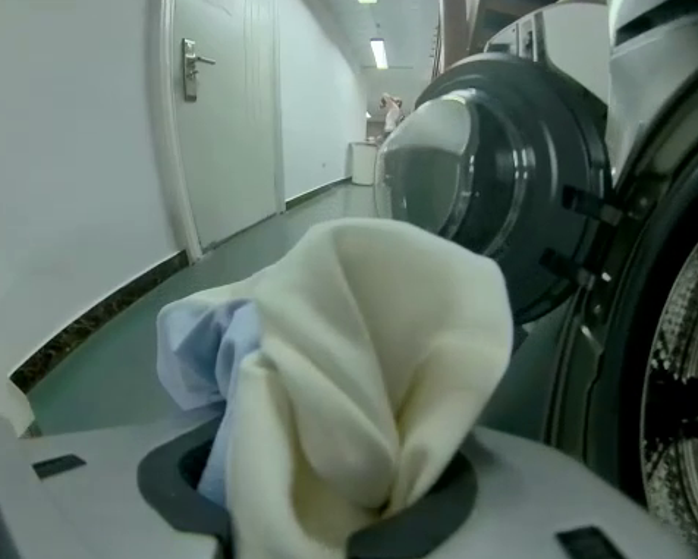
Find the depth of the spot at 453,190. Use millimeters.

267 mm

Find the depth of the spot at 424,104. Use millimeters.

341 mm

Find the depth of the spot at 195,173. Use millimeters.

904 mm

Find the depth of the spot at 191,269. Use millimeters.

935 mm

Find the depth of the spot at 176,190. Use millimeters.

811 mm

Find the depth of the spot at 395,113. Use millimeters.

3505 mm

